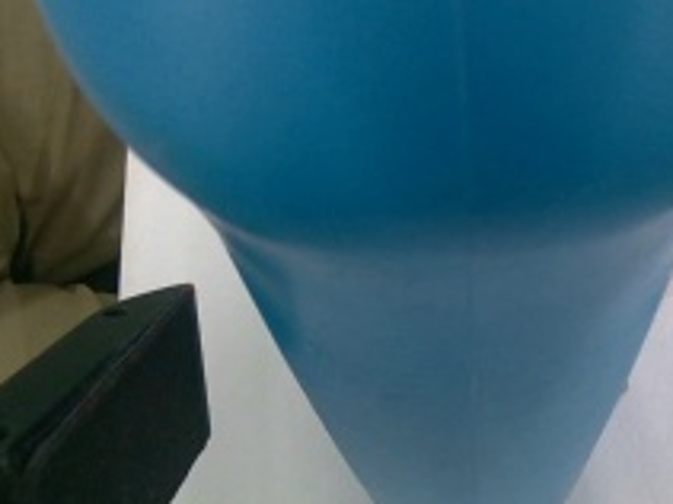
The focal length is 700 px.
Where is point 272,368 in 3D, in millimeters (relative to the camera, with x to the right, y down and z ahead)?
(-17, 32, 196)

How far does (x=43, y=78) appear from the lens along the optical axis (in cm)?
41.2

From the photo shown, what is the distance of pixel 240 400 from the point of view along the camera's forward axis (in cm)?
19.3

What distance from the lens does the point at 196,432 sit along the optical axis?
97 mm

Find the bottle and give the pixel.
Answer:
(460, 212)

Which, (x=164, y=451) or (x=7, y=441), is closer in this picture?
(x=7, y=441)

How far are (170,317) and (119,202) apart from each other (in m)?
0.364

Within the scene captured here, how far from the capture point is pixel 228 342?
0.202m

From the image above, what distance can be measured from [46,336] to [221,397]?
0.181 metres

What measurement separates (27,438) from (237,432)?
12.7cm

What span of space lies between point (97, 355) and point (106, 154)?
1.201ft

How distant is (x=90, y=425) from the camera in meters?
0.072

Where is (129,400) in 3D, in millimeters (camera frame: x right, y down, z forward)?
(-22, 16, 80)

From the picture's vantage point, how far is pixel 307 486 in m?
0.178

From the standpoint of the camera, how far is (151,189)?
0.766ft

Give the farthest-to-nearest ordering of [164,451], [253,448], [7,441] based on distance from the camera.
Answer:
[253,448] → [164,451] → [7,441]

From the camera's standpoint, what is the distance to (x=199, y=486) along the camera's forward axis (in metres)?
0.183

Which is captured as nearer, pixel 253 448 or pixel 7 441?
pixel 7 441
